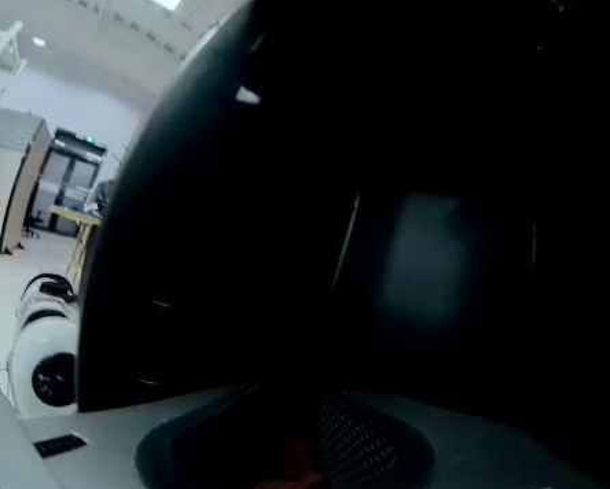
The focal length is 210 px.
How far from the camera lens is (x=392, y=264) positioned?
29.3 centimetres

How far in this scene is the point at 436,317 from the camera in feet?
0.79

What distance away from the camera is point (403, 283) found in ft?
0.91

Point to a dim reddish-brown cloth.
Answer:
[289,462]

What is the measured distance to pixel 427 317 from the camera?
246mm

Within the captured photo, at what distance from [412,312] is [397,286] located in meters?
0.04

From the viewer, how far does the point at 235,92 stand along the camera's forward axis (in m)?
0.17

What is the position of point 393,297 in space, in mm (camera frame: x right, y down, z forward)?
(126, 71, 277)

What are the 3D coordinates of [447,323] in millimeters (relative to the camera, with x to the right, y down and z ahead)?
(187, 95, 230)

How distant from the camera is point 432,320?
242mm

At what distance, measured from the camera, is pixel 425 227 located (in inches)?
11.24

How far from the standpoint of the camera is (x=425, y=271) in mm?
267
